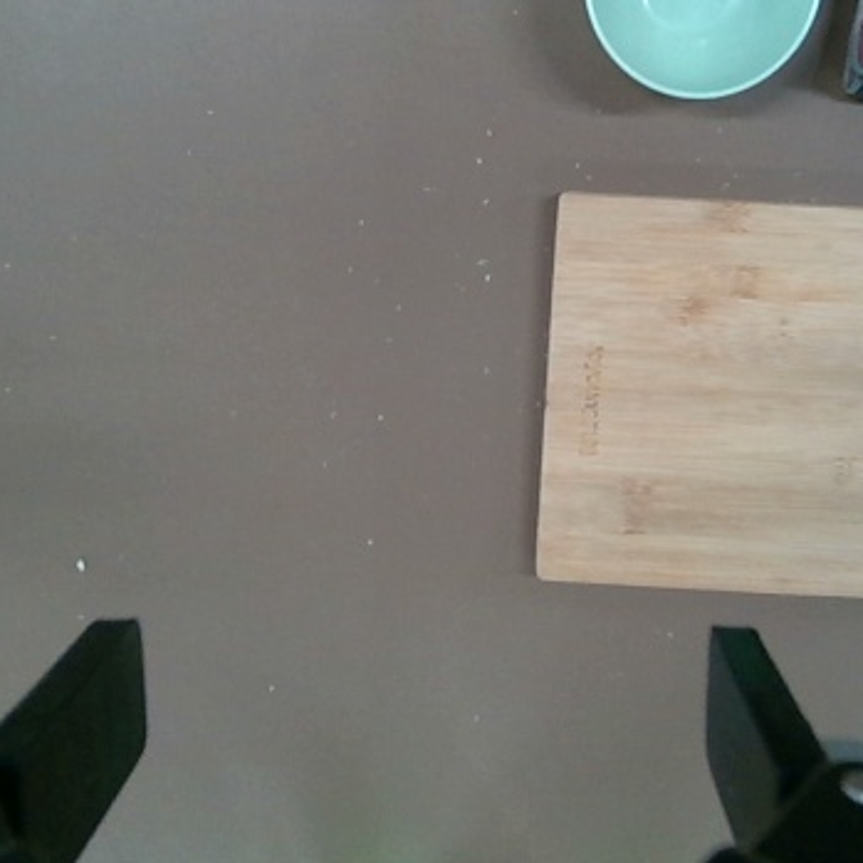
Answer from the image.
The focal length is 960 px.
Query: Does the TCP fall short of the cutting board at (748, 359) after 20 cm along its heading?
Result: Yes.
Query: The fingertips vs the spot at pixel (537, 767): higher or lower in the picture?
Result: Higher.
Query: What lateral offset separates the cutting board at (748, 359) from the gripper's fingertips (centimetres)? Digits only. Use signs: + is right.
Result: 16.0
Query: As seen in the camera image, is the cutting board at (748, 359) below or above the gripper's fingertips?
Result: Above.
